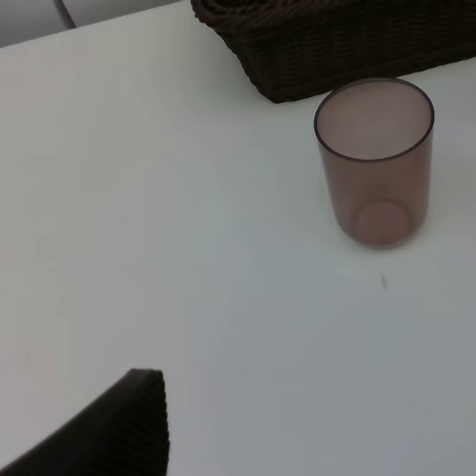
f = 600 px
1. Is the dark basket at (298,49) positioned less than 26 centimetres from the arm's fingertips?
No.
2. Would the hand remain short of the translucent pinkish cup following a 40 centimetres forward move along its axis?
No.
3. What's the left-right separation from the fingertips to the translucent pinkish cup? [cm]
3.4 right
